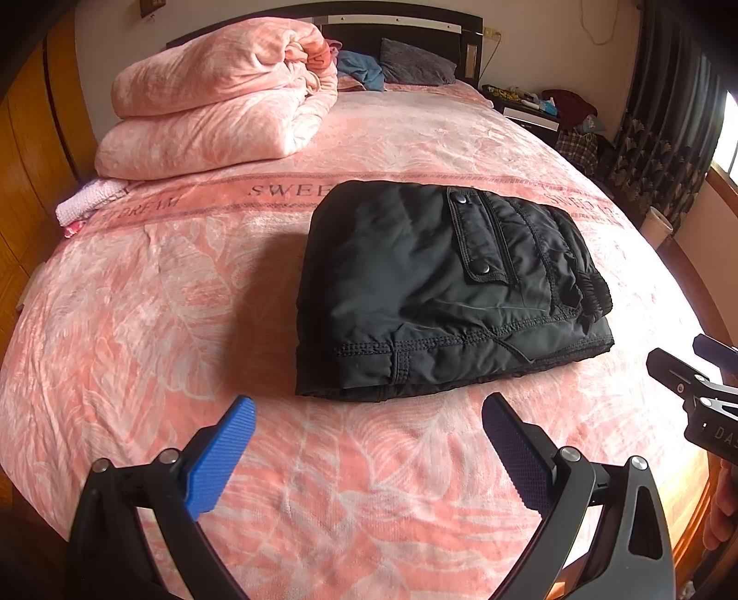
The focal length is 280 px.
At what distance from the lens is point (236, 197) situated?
43.1 centimetres

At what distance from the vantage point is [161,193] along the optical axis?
47.4 cm

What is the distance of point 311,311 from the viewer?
0.20 metres

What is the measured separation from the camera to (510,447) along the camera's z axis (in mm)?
80

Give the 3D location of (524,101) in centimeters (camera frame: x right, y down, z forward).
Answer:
(93.9, -128.0, 115.1)

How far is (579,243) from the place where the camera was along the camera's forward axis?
247mm

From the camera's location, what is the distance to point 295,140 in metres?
0.53

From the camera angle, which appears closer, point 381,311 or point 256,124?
point 381,311

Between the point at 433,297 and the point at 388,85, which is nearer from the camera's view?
the point at 433,297

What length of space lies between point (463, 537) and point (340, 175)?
54.9 centimetres

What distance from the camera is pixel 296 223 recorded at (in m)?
0.38

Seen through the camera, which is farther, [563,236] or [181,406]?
[563,236]

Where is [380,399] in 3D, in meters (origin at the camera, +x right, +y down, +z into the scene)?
(0.010, 0.071, 0.228)

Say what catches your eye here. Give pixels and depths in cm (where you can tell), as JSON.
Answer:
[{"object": "folded pink quilt", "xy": [217, 102], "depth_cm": 42.8}, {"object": "small pink cloth", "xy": [88, 208]}, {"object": "pink bed", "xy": [162, 323], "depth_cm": 27.9}, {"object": "black padded pants", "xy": [443, 291], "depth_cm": 22.9}]

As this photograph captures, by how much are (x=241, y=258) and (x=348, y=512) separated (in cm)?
31.5

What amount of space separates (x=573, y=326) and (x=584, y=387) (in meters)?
0.09

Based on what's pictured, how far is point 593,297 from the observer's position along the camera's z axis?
22.0 centimetres

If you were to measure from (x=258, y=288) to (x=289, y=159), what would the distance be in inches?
14.78
